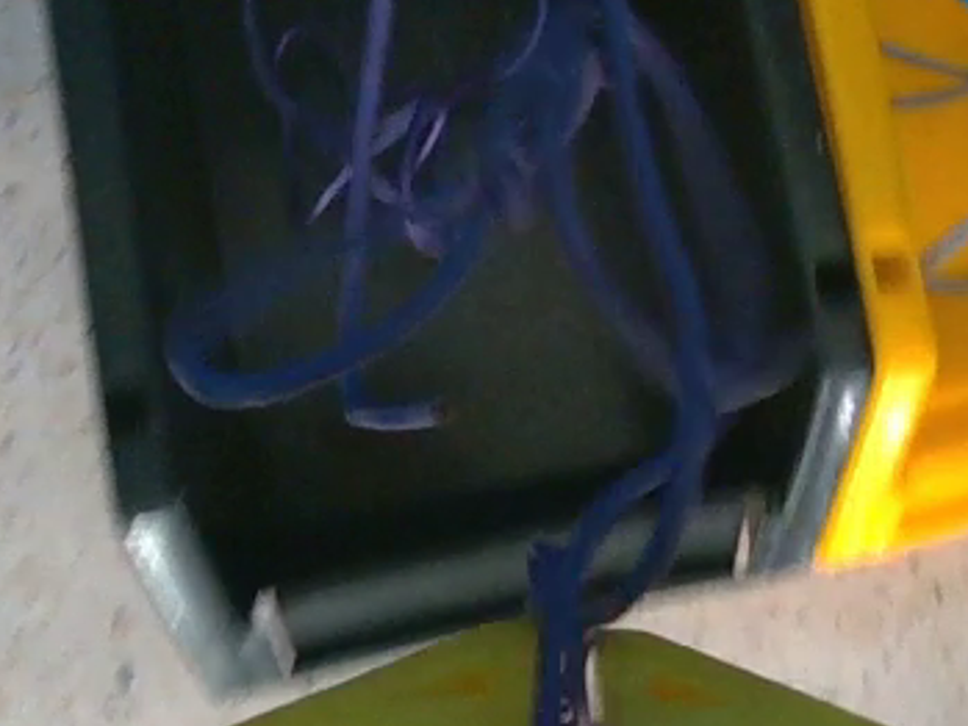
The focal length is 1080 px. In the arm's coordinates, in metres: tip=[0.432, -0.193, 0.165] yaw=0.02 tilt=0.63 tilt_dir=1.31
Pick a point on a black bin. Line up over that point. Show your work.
Black bin: at (87, 181)
Where the gripper would land: (453, 549)
Error right in the picture: about -0.059 m
Error up in the picture: about 0.058 m
Picture right, in the arm's axes = (cos(yaw), sin(yaw)) = (cos(0.02), sin(0.02)) = (1.000, 0.020)
Picture up, in the arm's axes = (-sin(yaw), cos(yaw)) = (-0.020, 1.000)
Move = error right * picture right + error up * picture up = -0.059 * (1.000, 0.020) + 0.058 * (-0.020, 1.000) = (-0.060, 0.057) m
Goal = tip + move = (0.432, -0.193) + (-0.060, 0.057) = (0.372, -0.136) m
Distance to move = sqrt((-0.060)^2 + 0.057^2) = 0.083 m
Already lined up (within 0.02 m)? 0.083 >= 0.02, so no
